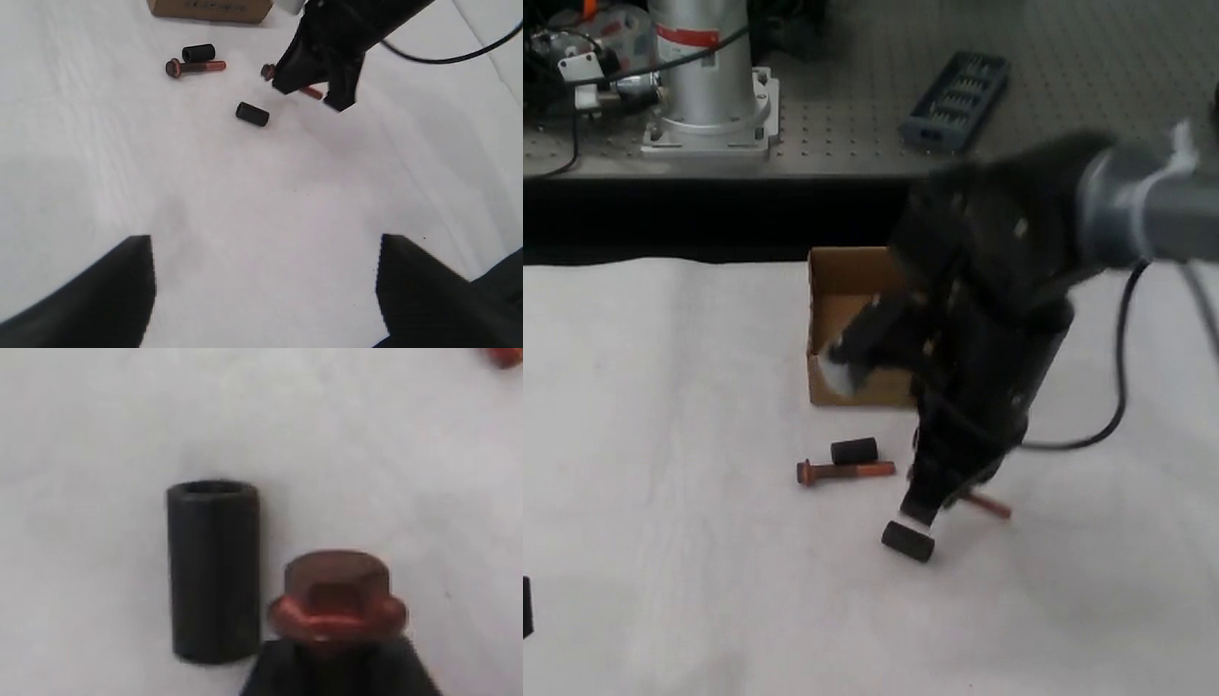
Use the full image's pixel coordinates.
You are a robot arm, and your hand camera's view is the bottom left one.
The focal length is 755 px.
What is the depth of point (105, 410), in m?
0.146
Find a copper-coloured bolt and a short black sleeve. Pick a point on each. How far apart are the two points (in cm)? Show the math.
Copper-coloured bolt: pixel (337, 597), depth ≈ 9.7 cm
Short black sleeve: pixel (212, 572), depth ≈ 13.8 cm
Offset in the image plane ≈ 2.3 cm
Depth offset = 13.8 − 9.7 = 4.1 cm
Straight-line distance = √(offset in the image plane² + depth offset²) = √(2.3² + 4.1²) = 4.7 cm
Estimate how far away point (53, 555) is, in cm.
15.3
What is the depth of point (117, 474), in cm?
14.9
